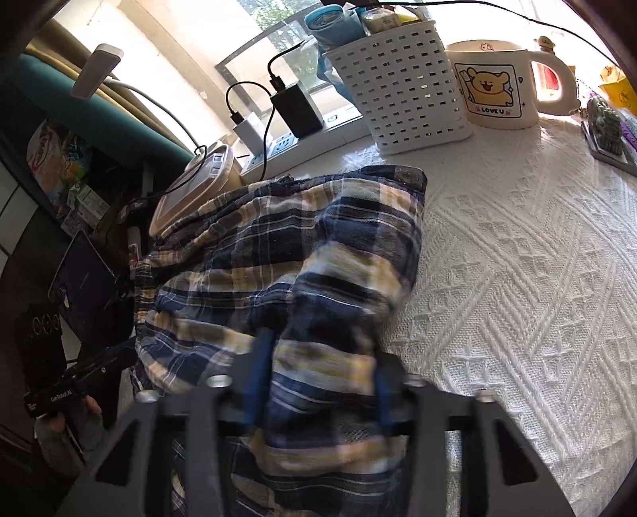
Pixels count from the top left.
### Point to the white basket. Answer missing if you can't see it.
<402, 88>

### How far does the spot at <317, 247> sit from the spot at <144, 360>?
Roughly 15.6 centimetres in a straight line.

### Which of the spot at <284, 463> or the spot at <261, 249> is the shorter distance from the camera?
The spot at <284, 463> sits closer.

